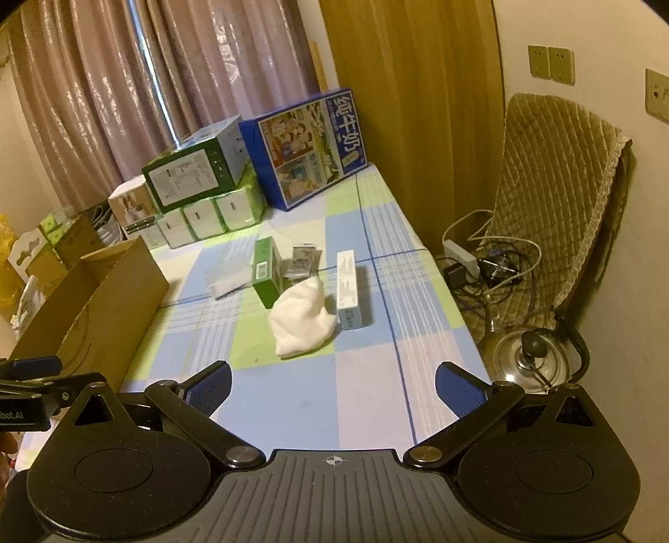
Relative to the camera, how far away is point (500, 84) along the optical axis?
704 mm

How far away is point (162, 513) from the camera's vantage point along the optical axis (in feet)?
0.118

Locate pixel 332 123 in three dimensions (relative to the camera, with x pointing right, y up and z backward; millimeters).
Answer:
(-1, 401, -683)

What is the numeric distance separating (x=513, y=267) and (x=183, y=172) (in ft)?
3.018

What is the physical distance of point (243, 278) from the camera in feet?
1.814

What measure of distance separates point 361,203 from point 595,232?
52.5 centimetres

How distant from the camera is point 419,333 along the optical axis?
0.379m

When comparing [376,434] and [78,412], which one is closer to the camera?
[78,412]

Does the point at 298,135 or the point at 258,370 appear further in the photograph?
the point at 298,135

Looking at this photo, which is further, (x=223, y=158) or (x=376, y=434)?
(x=223, y=158)

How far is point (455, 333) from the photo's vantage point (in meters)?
0.364

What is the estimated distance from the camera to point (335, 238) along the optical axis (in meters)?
0.580

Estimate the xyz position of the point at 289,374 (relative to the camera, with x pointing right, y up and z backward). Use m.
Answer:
(-0.053, -0.106, -0.375)

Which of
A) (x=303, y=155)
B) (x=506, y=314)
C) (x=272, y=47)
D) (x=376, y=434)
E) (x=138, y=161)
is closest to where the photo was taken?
(x=376, y=434)

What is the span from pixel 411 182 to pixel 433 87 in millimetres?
307

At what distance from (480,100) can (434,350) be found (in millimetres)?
824

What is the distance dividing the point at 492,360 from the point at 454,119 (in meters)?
0.703

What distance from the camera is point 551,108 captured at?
509mm

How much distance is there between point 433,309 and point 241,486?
15.17 inches

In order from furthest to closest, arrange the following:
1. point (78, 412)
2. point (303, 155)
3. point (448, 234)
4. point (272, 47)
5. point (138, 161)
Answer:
point (138, 161) → point (272, 47) → point (448, 234) → point (303, 155) → point (78, 412)

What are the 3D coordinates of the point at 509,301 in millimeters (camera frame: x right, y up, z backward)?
(499, -35, -785)

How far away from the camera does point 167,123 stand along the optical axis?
1357mm

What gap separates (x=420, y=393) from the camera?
316 mm
